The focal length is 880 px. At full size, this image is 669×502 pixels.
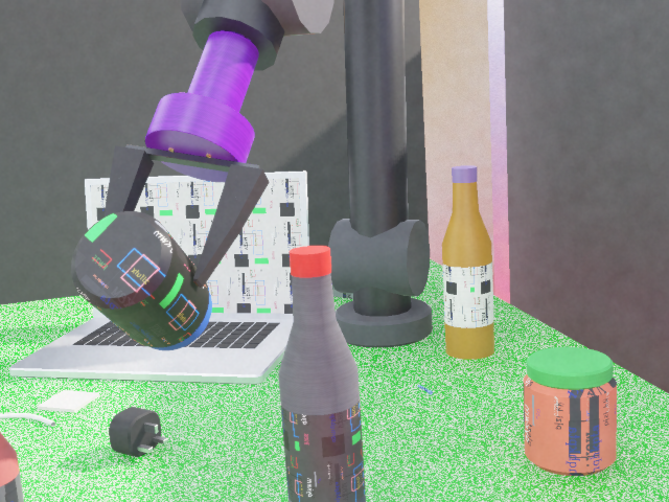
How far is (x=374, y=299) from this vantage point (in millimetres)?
1146

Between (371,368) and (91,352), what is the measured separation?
0.376 m

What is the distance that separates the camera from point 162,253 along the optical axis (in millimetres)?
628

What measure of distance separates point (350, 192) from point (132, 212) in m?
0.529

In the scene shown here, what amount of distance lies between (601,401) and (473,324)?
12.67 inches

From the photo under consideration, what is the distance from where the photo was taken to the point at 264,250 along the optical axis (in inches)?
48.87

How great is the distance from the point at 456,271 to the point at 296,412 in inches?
18.05

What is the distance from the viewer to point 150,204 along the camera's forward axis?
1276 millimetres

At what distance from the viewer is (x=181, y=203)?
126.4cm

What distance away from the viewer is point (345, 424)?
2.103ft

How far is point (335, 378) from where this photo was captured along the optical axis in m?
0.631

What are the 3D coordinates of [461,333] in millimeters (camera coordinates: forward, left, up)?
(1066, -154, -100)

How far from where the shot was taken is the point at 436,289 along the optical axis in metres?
1.403

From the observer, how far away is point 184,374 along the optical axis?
104.6 centimetres

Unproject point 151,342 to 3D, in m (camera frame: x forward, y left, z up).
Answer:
(0.692, 0.146, -0.073)

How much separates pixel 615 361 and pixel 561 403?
2.224ft

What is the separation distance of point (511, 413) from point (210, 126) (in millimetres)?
439

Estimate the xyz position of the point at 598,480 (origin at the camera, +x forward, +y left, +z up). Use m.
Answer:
(0.753, -0.225, -0.196)
